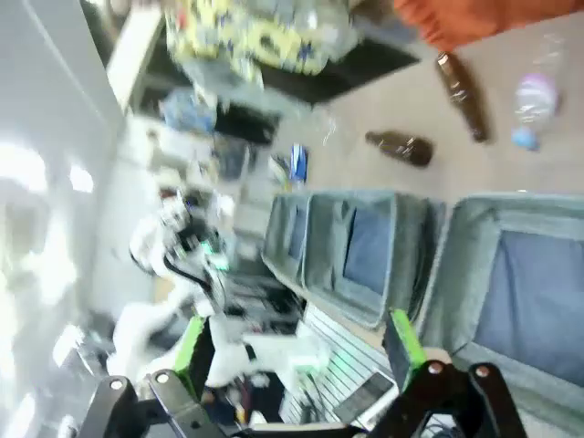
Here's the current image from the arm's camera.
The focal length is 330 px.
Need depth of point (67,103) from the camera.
2.71 m
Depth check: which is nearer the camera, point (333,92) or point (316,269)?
point (316,269)
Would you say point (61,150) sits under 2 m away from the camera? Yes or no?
no
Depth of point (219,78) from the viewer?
1.20 m
